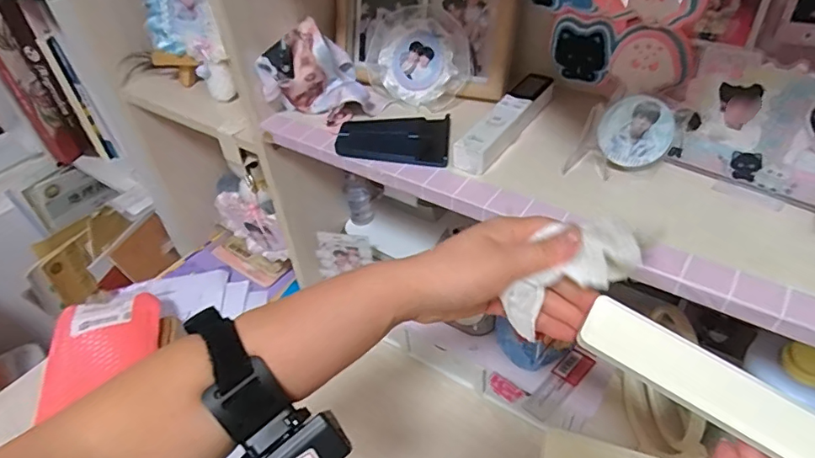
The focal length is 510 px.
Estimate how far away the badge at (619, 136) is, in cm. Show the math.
Opposite edges: (563, 166), (675, 134)
True size ≈ 9.5 cm
Apparent size = √((675 - 563)² + (166 - 134)²) = 116 px
Distance = focal length · true size / apparent size = 510 · 9.5 / 116 = 41.8 cm
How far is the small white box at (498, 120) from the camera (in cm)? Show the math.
Opposite edges: (457, 169), (550, 77)
True size ≈ 12.3 cm
Apparent size = √((550 - 457)² + (169 - 77)²) = 131 px
Distance = focal length · true size / apparent size = 510 · 12.3 / 131 = 47.9 cm
